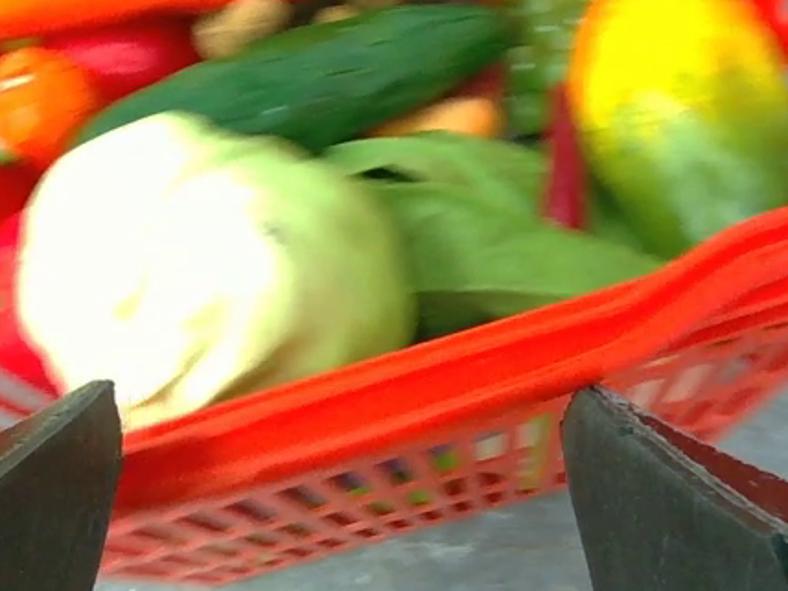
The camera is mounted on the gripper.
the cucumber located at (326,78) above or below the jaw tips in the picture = Above.
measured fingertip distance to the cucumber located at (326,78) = 0.154 metres.
